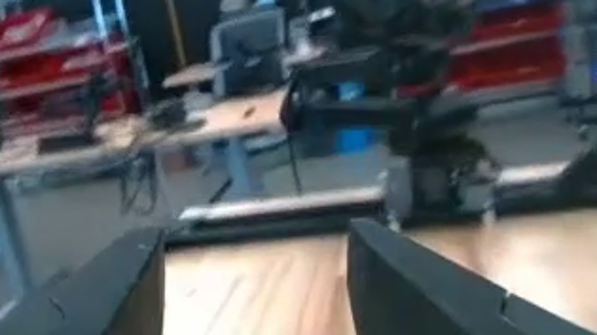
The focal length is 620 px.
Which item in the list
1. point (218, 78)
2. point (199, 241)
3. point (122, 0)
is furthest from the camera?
point (122, 0)

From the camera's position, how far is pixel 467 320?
7.3 centimetres

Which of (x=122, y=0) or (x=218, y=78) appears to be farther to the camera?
(x=122, y=0)

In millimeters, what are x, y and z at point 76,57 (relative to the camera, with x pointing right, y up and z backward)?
(-1942, 961, -5113)

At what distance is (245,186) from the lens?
8.961 ft

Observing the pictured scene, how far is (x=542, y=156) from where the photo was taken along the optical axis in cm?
380.1

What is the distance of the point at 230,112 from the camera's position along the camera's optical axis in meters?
2.481

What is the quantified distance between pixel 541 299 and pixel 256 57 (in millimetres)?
2446

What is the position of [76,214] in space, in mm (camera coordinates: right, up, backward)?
(-1566, -336, -4158)

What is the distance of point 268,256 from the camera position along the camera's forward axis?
77.2cm

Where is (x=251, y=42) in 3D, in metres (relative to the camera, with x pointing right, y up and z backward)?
(-0.240, 0.611, -2.977)

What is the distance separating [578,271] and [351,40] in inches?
12.34

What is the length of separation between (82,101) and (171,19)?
2.136 meters

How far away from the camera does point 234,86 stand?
2.891 m

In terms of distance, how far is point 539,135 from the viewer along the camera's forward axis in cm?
419.9

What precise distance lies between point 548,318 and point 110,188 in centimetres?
480.9

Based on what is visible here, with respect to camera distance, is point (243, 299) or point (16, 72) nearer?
point (243, 299)

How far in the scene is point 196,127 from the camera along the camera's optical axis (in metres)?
2.285

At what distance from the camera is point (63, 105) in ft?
10.047

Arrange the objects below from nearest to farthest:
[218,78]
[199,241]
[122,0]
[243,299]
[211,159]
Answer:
[243,299] < [199,241] < [218,78] < [211,159] < [122,0]

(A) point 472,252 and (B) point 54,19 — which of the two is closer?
(A) point 472,252

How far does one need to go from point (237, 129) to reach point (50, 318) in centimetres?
211.0

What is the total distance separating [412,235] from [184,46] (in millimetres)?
4506
